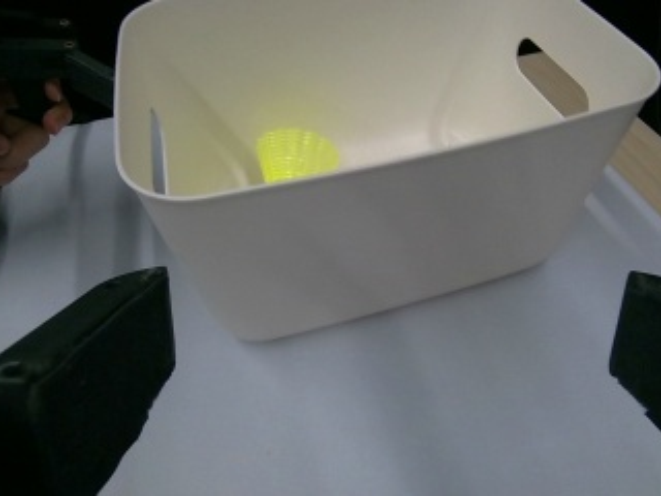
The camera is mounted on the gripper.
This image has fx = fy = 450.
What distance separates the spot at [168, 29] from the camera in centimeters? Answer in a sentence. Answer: The camera is 28.8 cm from the spot at [168, 29].
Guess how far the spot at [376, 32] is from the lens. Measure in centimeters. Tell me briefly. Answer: Depth: 33.2 cm.
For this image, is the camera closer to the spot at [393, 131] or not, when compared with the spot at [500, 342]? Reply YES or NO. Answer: NO
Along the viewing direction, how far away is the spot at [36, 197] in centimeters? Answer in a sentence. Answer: The depth is 38.7 cm.
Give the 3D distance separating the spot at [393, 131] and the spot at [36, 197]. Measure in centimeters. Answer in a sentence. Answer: The distance is about 31.1 cm.
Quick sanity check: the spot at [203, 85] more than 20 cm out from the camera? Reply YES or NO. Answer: YES
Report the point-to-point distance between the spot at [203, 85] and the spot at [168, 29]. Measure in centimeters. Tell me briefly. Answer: Looks like 4.4 cm.
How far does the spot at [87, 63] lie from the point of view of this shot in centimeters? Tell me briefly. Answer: Approximately 26.4 cm.
